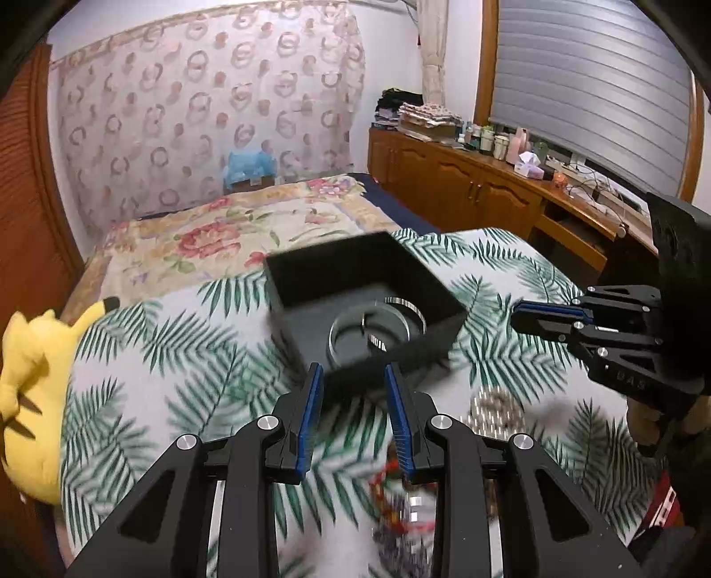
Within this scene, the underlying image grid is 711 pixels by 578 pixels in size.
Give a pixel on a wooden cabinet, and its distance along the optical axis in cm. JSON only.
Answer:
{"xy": [467, 187], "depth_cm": 133.5}

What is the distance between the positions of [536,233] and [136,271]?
170.8 centimetres

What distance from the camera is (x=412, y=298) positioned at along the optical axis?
0.844 feet

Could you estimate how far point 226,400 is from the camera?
18.8 centimetres

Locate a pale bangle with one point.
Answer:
(373, 329)

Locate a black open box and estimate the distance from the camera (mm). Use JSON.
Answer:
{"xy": [365, 293], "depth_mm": 284}

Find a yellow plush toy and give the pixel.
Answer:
[31,400]

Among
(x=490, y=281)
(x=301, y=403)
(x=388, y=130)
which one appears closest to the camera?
(x=301, y=403)

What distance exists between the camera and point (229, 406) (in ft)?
0.61

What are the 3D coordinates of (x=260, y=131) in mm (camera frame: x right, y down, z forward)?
(-672, -1215, 1585)

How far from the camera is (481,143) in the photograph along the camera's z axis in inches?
56.09

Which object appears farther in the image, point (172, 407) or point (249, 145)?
point (249, 145)

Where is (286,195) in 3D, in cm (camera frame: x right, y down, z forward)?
(-32.5, -51.2, 120.6)

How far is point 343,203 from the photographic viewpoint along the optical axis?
118.1 centimetres

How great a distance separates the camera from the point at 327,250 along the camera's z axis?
0.830ft

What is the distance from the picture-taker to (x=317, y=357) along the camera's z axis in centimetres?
22.4

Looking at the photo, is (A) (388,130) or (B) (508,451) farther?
(A) (388,130)

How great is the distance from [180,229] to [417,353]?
1.18 meters

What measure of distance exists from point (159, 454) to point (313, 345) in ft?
0.54

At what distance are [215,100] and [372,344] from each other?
1977 millimetres

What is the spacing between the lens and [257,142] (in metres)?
1.62

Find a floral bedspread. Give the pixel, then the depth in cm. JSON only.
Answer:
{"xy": [249, 226], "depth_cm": 98.7}
